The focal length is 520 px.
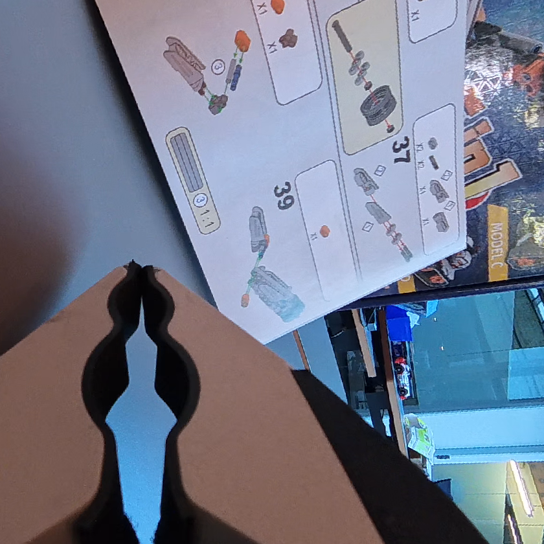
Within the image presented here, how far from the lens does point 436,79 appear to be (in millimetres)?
233

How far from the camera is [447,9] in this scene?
0.717ft

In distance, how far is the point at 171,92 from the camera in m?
0.192

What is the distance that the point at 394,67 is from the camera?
0.222m

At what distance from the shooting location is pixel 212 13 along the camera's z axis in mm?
187

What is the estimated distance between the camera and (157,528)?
0.154 m
